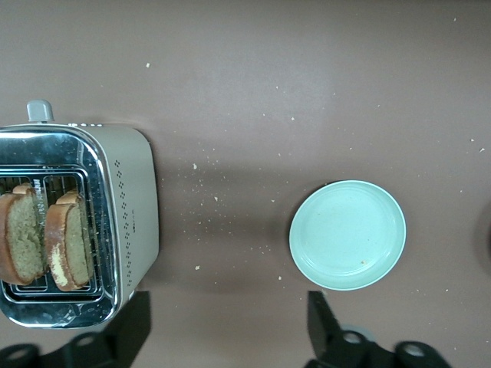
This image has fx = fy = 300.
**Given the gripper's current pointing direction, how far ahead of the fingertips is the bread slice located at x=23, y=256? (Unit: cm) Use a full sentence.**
Only counting the approach direction, the bread slice located at x=23, y=256 is forward of the fingertip plane by 14.8 cm.

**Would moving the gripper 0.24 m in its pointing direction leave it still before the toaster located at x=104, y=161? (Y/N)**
N

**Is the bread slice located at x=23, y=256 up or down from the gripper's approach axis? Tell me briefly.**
Shift down.

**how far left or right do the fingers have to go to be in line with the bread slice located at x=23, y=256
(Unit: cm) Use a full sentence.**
Seen from the wrist camera, the bread slice located at x=23, y=256 is offset from the fingertips by 23.0 cm to the left.

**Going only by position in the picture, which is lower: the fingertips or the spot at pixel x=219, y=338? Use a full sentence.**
The spot at pixel x=219, y=338 is lower in the picture.

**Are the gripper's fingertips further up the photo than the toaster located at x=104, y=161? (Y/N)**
N.

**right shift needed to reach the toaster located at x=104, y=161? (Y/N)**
N

